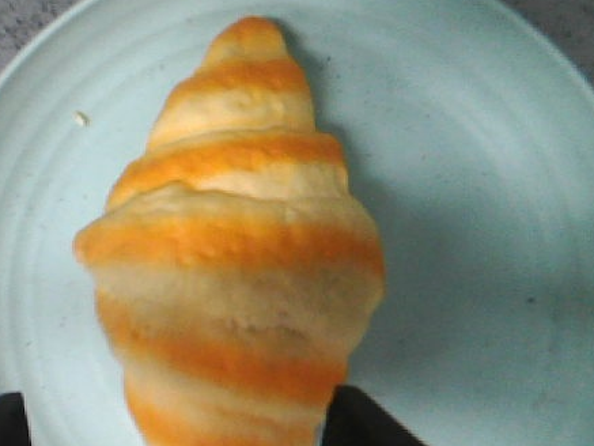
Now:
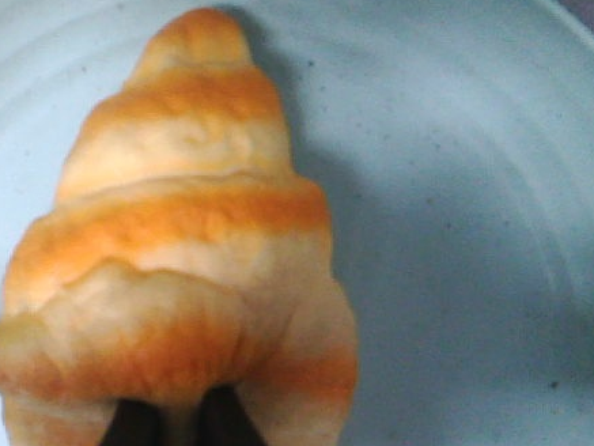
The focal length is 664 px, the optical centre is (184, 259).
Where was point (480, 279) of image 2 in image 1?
[467, 219]
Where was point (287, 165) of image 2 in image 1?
[311, 122]
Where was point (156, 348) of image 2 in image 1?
[221, 234]
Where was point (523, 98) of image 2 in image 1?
[491, 76]
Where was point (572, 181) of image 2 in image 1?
[533, 138]
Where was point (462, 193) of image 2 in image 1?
[450, 153]
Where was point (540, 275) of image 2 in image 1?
[514, 214]
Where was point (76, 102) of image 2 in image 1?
[156, 92]
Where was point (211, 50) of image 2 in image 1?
[256, 46]
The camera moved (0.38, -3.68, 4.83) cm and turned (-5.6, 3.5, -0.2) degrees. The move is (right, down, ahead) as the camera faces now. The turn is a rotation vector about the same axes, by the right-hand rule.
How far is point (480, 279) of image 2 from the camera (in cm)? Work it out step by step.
In image 1: (467, 219)
Lens distortion: small
With the camera's turn undone = (467, 219) rotated by (5.6, -3.5, 0.2) degrees = (423, 156)
Parallax in y = 156 − 279 = -123 px
Pixels from centre = 156 − 259 = -103 px
Depth = (focal length × move down − pixels from centre × move ahead) / parallax = (664 × (-3.68) − (-103) × 4.83) / (-123) = (-2443.52 − (-497.49)) / (-123) = -1946.03 / (-123) = 15.8 cm
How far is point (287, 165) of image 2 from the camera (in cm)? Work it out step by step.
In image 1: (311, 122)
Lens distortion: small
With the camera's turn undone = (311, 122) rotated by (5.6, -3.5, 0.2) degrees = (273, 55)
Parallax in y = 55 − 165 = -110 px
Pixels from centre = 55 − 259 = -204 px
Depth = (focal length × move down − pixels from centre × move ahead) / parallax = (664 × (-3.68) − (-204) × 4.83) / (-110) = (-2443.52 − (-985.32)) / (-110) = -1458.2 / (-110) = 13.3 cm
